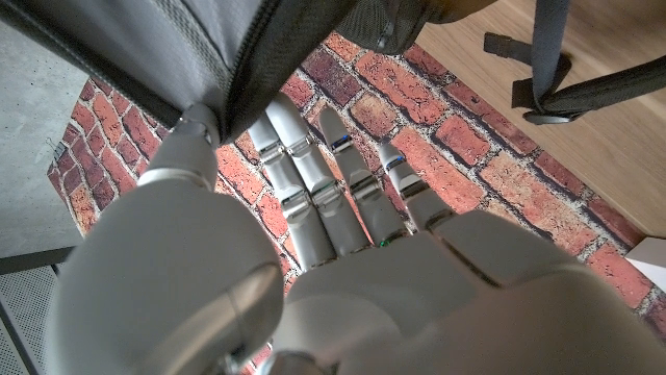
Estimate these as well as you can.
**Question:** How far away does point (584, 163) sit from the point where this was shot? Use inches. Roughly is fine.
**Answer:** roughly 14 in

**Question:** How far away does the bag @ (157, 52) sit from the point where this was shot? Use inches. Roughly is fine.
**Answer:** roughly 3 in

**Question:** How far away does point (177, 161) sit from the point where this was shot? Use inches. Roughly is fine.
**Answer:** roughly 3 in

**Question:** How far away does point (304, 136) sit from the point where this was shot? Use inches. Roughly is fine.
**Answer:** roughly 5 in

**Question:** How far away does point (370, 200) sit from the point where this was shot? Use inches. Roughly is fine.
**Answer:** roughly 4 in

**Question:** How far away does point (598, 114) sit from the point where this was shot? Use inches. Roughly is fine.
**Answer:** roughly 11 in

